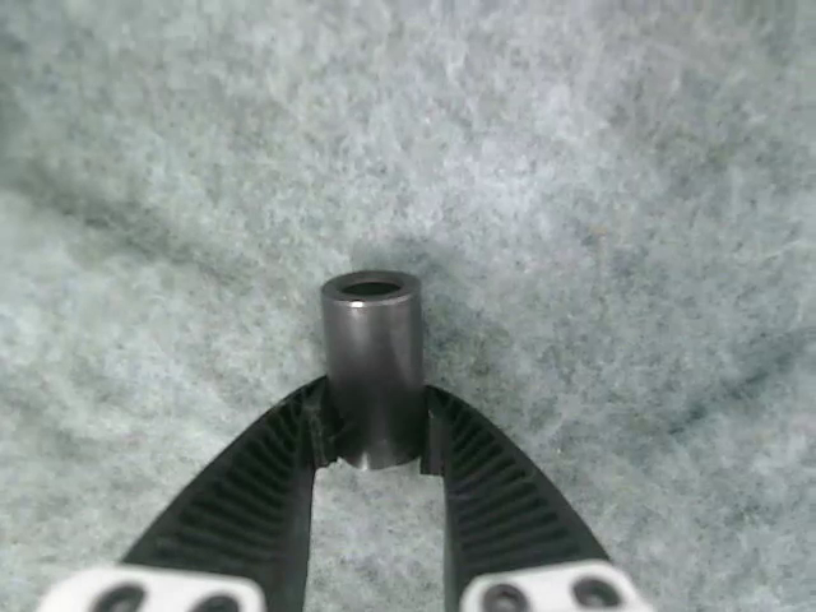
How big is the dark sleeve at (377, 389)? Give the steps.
Real size ≈ 3.8 cm
Opposite edges: (368, 271), (383, 467)
Apparent size = √((383 - 368)² + (467 - 271)²) = 197 px
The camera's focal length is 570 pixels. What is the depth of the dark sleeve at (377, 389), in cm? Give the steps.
Distance = focal length × real size / apparent size = 570 × 3.8 / 197 = 11.0 cm
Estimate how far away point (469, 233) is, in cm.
11.6
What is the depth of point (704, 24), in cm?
10.9
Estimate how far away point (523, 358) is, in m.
0.123
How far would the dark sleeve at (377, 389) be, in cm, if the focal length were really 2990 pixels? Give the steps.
Distance = focal length × real size / apparent size = 2990 × 3.8 / 197 = 57.7 cm
